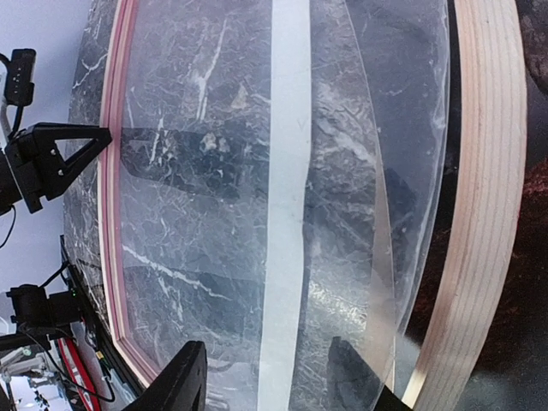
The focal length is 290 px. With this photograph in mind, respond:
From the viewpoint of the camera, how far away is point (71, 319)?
1.447ft

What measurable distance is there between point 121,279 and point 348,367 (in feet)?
0.964

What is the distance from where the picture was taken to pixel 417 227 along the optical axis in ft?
0.327

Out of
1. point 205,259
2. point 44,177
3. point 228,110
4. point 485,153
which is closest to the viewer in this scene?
point 485,153

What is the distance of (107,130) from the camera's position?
0.843 ft

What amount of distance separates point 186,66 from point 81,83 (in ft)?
1.163

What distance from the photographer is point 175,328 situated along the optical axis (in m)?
0.225

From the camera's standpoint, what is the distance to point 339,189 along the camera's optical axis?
0.402 ft

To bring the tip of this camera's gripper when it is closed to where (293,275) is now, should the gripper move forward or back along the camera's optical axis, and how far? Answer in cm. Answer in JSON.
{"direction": "forward", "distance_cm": 4.8}

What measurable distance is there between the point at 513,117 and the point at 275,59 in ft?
0.372

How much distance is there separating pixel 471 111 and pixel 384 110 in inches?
1.41

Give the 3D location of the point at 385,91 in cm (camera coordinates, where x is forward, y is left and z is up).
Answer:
(10.4, -4.7, 4.5)

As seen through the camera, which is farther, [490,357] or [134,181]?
[134,181]

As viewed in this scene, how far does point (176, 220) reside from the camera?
8.20 inches

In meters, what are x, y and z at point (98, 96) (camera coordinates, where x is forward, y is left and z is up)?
(0.336, 0.229, 0.148)

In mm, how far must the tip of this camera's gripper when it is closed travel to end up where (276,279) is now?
57

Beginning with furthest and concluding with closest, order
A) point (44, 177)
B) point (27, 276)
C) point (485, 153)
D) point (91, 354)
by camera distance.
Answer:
1. point (27, 276)
2. point (91, 354)
3. point (44, 177)
4. point (485, 153)

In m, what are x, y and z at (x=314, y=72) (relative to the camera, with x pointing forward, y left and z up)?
(0.125, -0.022, 0.061)

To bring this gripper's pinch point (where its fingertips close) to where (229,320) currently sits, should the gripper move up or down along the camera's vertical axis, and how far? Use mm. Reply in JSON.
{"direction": "down", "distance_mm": 22}

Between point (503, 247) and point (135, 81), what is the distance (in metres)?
0.300

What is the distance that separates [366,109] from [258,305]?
11.6 centimetres

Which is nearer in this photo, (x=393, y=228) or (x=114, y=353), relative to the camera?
(x=393, y=228)

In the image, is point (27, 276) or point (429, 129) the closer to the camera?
point (429, 129)

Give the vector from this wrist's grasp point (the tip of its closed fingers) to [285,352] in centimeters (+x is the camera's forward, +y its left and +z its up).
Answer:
(5.5, -1.0, -2.9)

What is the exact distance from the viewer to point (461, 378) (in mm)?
81

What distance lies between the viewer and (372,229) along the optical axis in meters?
0.113

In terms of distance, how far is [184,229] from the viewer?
20.2cm
